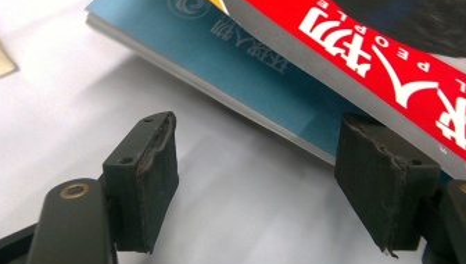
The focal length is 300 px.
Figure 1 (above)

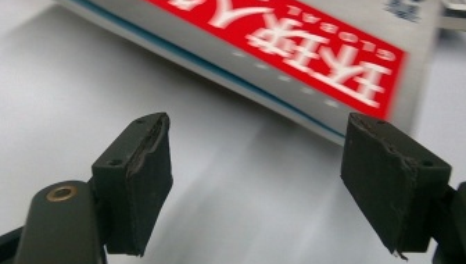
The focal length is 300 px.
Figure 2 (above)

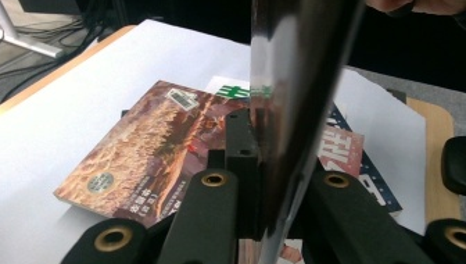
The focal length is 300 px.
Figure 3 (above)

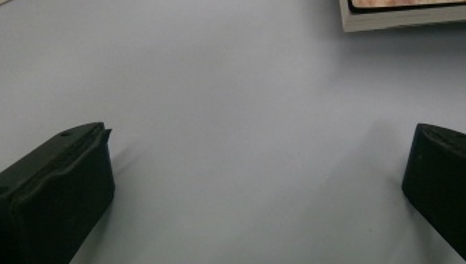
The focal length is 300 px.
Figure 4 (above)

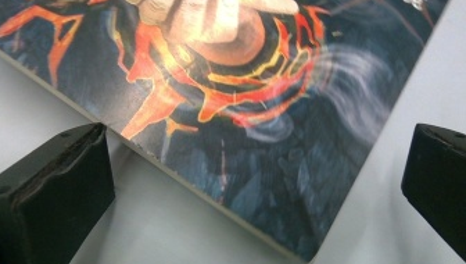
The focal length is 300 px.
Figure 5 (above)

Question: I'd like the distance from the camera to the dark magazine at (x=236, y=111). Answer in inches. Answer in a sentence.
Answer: The depth is 3.6 inches.

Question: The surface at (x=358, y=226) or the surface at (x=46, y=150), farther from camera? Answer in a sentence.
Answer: I'd go with the surface at (x=358, y=226).

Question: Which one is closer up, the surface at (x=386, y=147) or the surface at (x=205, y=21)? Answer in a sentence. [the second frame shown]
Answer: That's the surface at (x=386, y=147).

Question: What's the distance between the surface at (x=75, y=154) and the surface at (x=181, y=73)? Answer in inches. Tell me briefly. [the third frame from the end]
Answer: About 7.6 inches.

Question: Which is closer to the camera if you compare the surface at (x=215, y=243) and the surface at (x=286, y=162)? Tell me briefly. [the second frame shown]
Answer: Going with the surface at (x=215, y=243).

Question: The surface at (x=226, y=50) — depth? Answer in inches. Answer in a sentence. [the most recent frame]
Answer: That's 3.8 inches.

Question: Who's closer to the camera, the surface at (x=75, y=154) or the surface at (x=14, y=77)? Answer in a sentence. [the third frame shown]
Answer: The surface at (x=75, y=154) is closer.

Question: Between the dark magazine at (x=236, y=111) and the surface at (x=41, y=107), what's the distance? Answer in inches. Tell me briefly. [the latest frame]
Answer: Just about 2.5 inches.

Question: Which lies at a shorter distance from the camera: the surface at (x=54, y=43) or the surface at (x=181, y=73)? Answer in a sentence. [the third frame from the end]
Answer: The surface at (x=181, y=73) is nearer the lens.

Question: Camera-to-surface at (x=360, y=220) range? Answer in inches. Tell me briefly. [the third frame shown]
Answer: Looks like 2.4 inches.

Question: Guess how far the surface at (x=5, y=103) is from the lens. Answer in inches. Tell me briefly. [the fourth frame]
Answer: 4.3 inches from the camera.

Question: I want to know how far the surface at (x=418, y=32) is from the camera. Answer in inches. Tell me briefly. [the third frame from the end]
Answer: 42.9 inches, roughly.

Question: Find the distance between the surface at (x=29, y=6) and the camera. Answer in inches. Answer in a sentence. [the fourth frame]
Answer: It's 5.0 inches away.

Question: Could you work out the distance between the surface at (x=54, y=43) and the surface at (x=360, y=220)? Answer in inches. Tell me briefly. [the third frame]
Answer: About 83.8 inches apart.

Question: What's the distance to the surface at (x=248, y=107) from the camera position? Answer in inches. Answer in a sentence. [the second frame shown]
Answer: Its depth is about 6.2 inches.

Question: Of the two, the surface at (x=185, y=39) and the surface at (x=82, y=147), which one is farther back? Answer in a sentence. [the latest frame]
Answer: The surface at (x=185, y=39) lies farther out.

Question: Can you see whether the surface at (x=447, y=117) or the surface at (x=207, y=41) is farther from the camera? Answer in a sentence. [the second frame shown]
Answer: It's the surface at (x=447, y=117).

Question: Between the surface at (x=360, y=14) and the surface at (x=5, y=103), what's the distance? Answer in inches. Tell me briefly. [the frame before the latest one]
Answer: 5.0 inches or so.

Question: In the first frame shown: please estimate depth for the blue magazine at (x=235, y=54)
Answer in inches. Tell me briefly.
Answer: 4.9 inches from the camera.

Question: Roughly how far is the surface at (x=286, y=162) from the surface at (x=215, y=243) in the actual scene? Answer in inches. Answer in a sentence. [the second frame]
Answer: The distance is about 2.0 inches.

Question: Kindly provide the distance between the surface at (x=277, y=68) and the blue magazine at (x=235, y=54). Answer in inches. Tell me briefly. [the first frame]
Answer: Approximately 0.7 inches.

